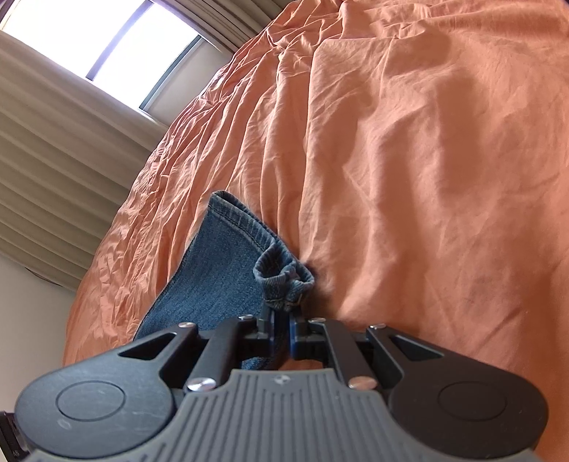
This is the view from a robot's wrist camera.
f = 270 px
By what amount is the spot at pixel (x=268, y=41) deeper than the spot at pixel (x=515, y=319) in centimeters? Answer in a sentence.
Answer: It's 42.5 cm deeper.
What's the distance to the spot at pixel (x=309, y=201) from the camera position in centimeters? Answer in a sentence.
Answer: The camera is 18.3 cm from the spot at pixel (x=309, y=201).
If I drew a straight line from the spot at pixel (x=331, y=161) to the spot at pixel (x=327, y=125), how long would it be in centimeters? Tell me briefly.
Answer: Close to 3.6 cm.
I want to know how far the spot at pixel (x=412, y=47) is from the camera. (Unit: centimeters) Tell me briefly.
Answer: About 17.0 cm.
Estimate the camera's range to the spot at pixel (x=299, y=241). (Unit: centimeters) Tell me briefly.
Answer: About 18.1 cm from the camera.
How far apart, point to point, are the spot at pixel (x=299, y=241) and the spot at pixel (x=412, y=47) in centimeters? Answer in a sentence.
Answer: It's about 18.8 cm.
